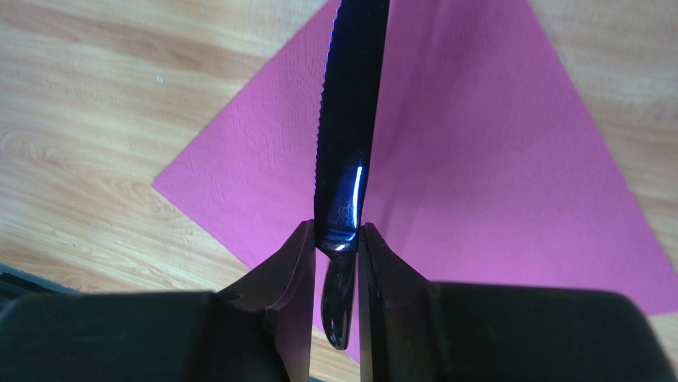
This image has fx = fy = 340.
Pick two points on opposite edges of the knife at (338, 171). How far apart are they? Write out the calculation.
Real size: about 1.9 cm
Edges: (315, 168), (367, 175)
Size in pixels = sqrt((367 - 315)^2 + (175 - 168)^2) = 52 px
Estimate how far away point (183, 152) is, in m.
0.18
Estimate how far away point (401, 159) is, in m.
0.15
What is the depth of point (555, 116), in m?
0.12
